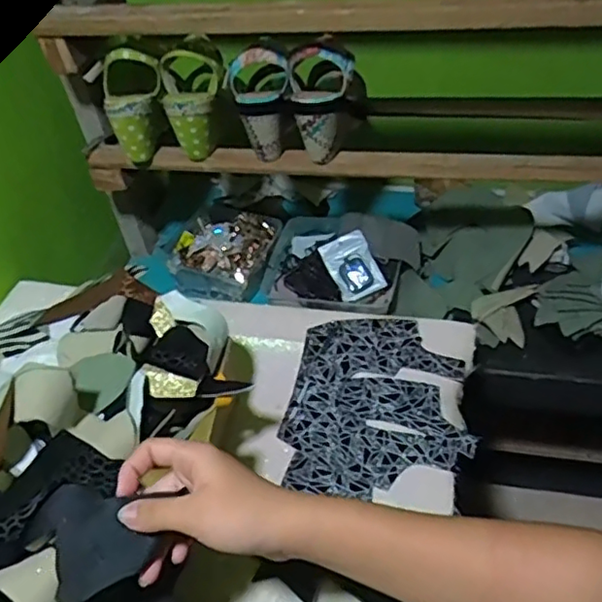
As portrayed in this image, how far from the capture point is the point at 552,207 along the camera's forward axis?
1.027 meters

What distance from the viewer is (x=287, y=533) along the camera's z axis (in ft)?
1.200

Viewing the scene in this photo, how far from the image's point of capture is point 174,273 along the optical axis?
96.8 centimetres

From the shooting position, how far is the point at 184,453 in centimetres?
38.9

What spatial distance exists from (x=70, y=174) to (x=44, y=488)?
0.589m

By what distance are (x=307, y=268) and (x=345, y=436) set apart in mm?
330

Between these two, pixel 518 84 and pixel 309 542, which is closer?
pixel 309 542

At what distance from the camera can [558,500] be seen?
1.355m

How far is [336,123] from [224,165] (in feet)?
0.525

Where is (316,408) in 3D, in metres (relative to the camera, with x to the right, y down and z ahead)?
(0.016, 0.117, 0.677)

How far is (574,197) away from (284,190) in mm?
494

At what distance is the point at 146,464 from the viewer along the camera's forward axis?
1.306ft

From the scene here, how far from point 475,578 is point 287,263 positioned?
0.671m

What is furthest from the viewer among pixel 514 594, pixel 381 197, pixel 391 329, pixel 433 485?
pixel 381 197

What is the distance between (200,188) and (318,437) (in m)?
0.665

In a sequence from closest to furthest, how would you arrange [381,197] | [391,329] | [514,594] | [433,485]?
[514,594] < [433,485] < [391,329] < [381,197]

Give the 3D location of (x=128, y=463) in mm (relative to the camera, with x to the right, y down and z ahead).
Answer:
(-110, 104, 397)

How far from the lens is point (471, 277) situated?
93.3 centimetres

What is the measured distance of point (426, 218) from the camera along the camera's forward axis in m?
0.986

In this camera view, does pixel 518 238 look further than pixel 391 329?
Yes

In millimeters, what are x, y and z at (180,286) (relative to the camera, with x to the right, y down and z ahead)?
(-191, -22, 978)

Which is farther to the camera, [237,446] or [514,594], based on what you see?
[237,446]

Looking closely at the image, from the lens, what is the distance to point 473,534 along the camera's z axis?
36.0 cm
